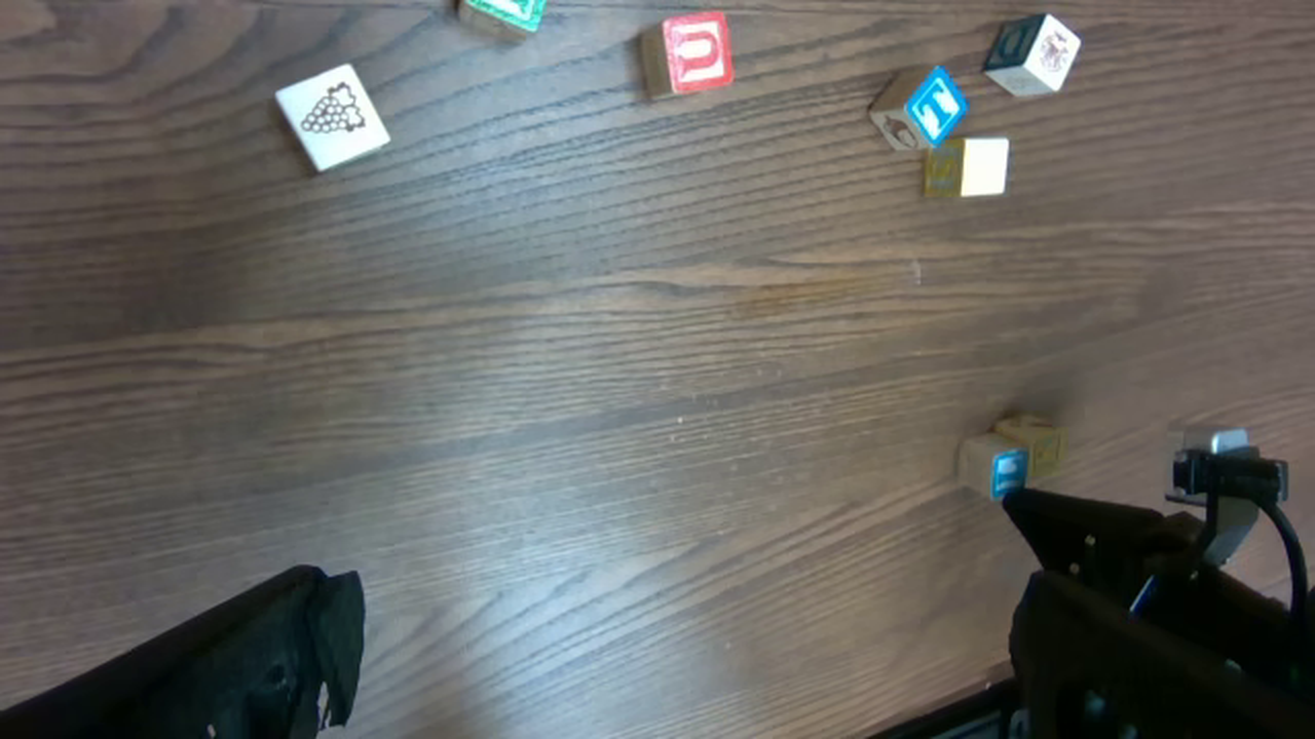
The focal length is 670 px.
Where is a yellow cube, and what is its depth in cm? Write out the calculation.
Pixel: (970, 161)
Edges: (927, 167), (1007, 167)
Size in the image = 1007 - 927 = 80 px
True size ≈ 4.3 cm
Distance from the camera = focal length * true size / size in the image = 670 * 4.3 / 80 = 36.0 cm
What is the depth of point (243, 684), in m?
0.075
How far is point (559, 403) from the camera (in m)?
0.343
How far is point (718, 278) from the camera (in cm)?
35.7
